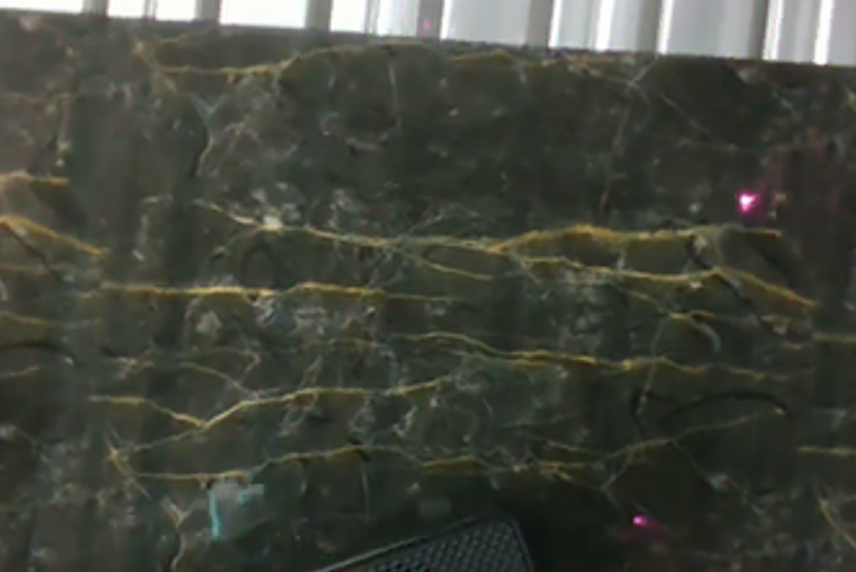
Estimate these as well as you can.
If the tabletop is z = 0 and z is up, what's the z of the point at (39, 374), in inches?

0.0 inches.

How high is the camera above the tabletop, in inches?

16.6 inches.

